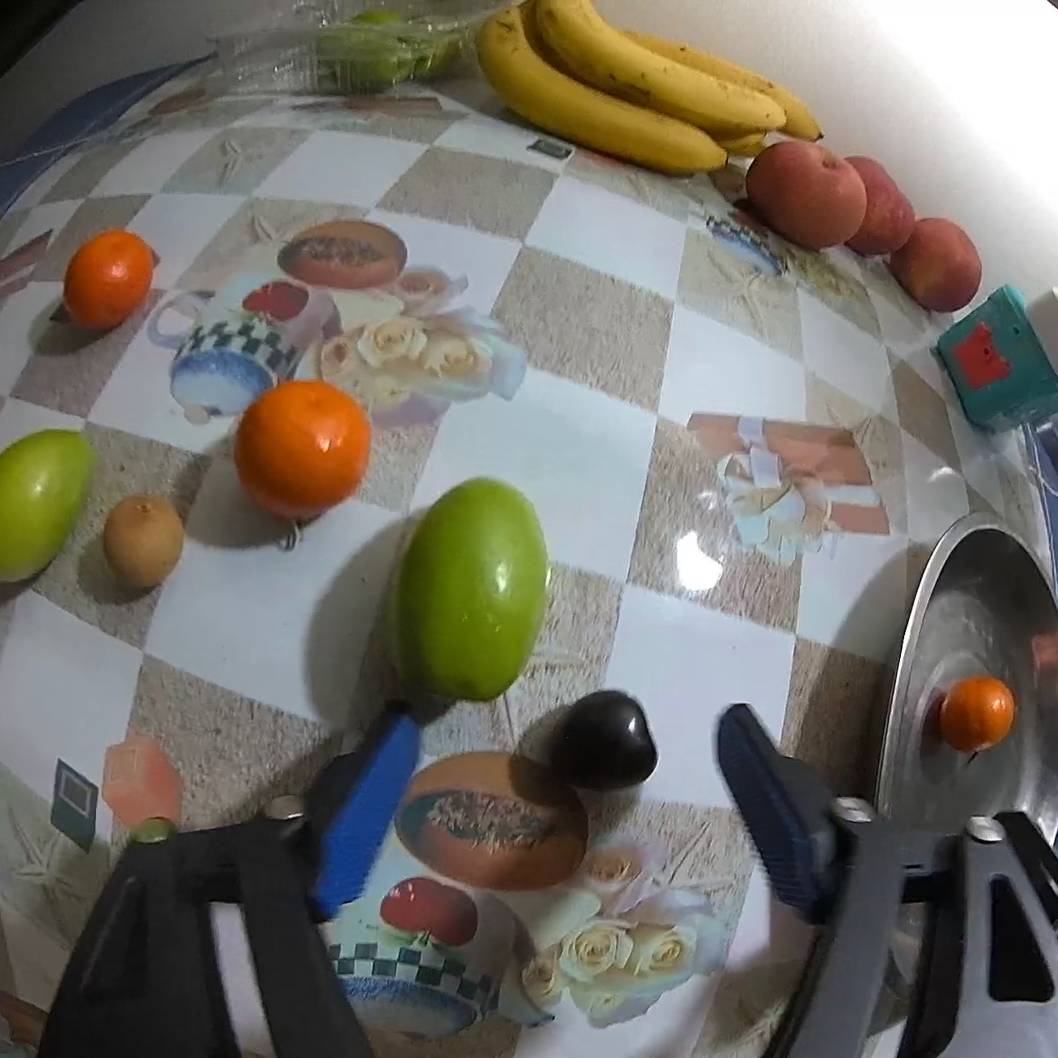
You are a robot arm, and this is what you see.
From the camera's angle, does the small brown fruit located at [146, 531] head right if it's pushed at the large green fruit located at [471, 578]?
Yes

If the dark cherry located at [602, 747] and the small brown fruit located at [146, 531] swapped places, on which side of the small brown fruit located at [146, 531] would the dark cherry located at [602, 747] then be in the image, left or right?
Left

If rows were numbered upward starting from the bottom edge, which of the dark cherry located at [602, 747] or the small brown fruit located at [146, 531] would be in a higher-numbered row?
The small brown fruit

